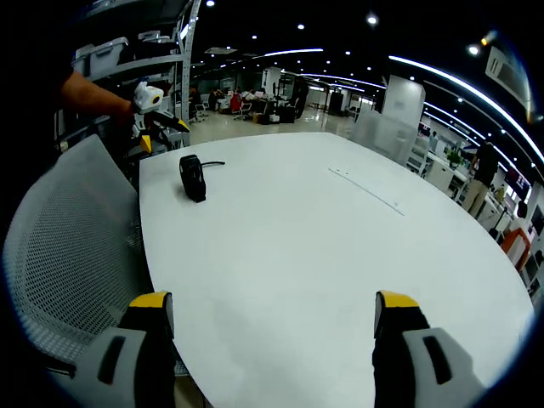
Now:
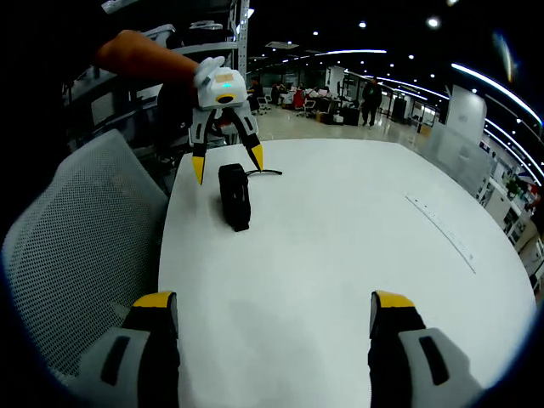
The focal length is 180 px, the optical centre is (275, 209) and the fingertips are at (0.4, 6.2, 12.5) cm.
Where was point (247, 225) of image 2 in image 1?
[204, 197]
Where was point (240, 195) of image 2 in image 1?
[198, 176]
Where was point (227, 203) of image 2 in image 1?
[187, 183]
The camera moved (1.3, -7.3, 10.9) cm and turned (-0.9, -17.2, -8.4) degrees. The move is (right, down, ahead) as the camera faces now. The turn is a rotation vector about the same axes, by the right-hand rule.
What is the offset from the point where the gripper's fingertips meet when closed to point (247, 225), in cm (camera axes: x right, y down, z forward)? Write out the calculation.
Match in image 1: (204, 197)
Lens distortion: small
Corrected for the turn = (204, 197) rotated by (0.9, 17.2, 8.4) degrees = (264, 189)
Shift in y = 189 - 225 = -36 px
Pixels from centre = 189 - 209 = -20 px
Depth = (focal length * move down - pixels from centre * move ahead) / shift = (180 * (-7.3) - (-20) * 10.9) / (-36) = (-1314 - (-218)) / (-36) = -1096 / (-36) = 30.4 cm
Right of the camera = (x - centre x) * depth / focal length = (247 - 275) * 30.4 / 180 = -4.7 cm
Down from the camera = (y - centre y) * depth / focal length = (225 - 209) * 30.4 / 180 = 2.7 cm
Offset = (right, down, depth) - fingertips = (-4.7, 2.7, 30.4) - (0.4, 6.2, 12.5) = (-5.1, -3.5, 17.9) cm
Between the fingers? no
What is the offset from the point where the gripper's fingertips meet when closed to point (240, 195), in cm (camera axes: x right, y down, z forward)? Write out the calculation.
Match in image 1: (198, 176)
Lens distortion: too large to triangulate
Depth: about 27.5 cm
Right of the camera = (x - centre x) * depth / focal length = (240 - 275) * 27.5 / 180 = -5.3 cm
Down from the camera = (y - centre y) * depth / focal length = (195 - 209) * 27.5 / 180 = -2.1 cm
Offset = (right, down, depth) - fingertips = (-5.3, -2.1, 27.5) - (0.4, 6.2, 12.5) = (-5.7, -8.3, 15.0) cm
Between the fingers? no
